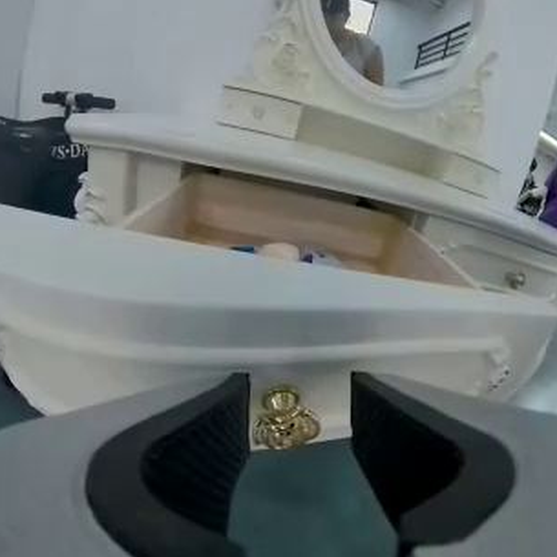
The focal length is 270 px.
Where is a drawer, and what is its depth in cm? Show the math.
Location: (262, 114)
Edges: (222, 104), (299, 121)
Span in pixels = √((299 − 222)² + (121 − 104)²) = 79 px
Physical span ≈ 16.5 cm
Depth = focal length × physical span / span in pixels = 270 × 16.5 / 79 = 56.4 cm
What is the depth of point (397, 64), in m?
0.666
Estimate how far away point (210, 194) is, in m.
0.373
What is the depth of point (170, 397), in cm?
7.9
